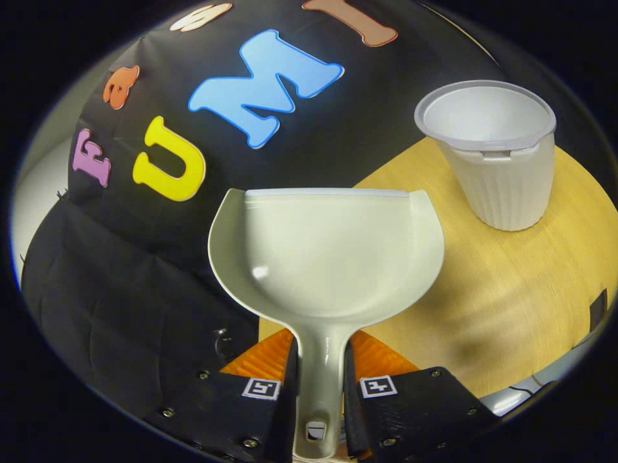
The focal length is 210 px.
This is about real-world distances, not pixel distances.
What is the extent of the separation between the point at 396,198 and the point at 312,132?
0.411 meters

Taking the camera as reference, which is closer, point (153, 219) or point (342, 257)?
point (342, 257)

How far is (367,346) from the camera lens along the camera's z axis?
10.3 cm

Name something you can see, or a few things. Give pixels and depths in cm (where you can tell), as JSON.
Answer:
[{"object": "garbage bin", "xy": [499, 167]}, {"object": "dustpan", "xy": [325, 251], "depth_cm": 17.7}]

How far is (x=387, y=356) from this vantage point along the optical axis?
0.089m

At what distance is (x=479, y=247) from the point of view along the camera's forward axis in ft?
0.948

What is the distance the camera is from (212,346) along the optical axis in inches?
29.70

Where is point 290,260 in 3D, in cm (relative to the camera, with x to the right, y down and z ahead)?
(-1.6, 2.9, 17.6)

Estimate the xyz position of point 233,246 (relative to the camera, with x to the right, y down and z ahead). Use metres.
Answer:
(-0.068, 0.015, 0.176)

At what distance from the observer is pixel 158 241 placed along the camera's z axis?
2.299 feet

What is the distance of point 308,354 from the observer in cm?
9.9

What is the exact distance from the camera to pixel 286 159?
0.552 metres

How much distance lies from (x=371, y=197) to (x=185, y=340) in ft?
3.354

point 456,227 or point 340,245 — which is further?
point 456,227

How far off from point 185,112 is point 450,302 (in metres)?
0.815

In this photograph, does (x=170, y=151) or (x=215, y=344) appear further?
(x=215, y=344)

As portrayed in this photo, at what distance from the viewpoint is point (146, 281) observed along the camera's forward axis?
65.6 cm

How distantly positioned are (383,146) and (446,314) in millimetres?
516
